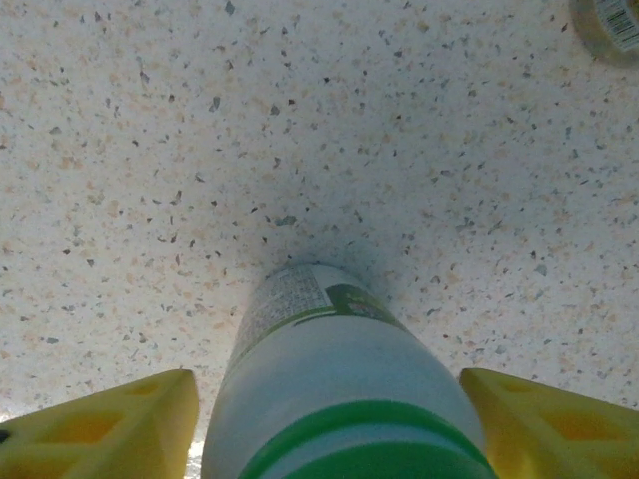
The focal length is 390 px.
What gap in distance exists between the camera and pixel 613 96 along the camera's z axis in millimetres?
149

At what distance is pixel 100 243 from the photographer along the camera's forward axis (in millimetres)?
135

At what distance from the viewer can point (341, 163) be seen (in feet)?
0.46

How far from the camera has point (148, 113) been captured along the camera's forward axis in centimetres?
13.2

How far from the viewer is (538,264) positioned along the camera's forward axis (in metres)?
0.15

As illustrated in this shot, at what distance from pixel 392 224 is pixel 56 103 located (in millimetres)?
122

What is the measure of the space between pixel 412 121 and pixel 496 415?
0.342ft

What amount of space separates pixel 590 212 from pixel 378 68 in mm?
100

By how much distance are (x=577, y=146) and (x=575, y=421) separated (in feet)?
0.39

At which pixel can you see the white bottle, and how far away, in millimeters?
[299,299], 93 millimeters

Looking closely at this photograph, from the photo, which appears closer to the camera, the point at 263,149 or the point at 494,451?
the point at 494,451

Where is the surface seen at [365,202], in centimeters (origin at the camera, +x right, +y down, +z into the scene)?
(1.7, -1.3, 14.3)

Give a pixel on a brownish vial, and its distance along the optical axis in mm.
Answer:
[609, 24], 133 mm

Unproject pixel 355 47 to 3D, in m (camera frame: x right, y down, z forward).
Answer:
(0.013, -0.067, 0.137)

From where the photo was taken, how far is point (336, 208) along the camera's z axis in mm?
142

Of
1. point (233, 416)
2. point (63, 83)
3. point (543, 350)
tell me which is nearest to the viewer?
point (233, 416)

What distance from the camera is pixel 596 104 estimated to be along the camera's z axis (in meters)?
0.15

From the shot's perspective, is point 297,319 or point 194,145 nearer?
point 297,319

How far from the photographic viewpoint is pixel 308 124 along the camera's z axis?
0.14 m
